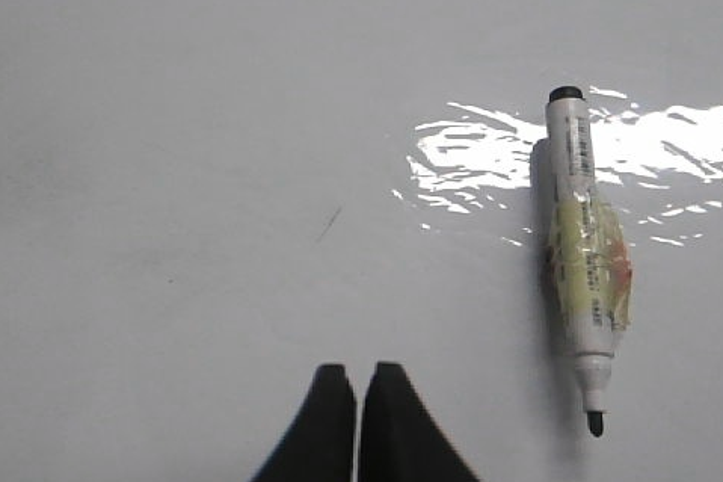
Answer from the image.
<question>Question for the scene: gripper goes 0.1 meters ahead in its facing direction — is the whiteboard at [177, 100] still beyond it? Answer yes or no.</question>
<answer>Yes</answer>
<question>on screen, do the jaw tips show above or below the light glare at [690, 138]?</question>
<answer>Below</answer>
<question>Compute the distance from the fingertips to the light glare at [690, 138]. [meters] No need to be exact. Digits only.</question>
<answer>0.24</answer>
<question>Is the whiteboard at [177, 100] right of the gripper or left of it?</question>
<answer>left</answer>
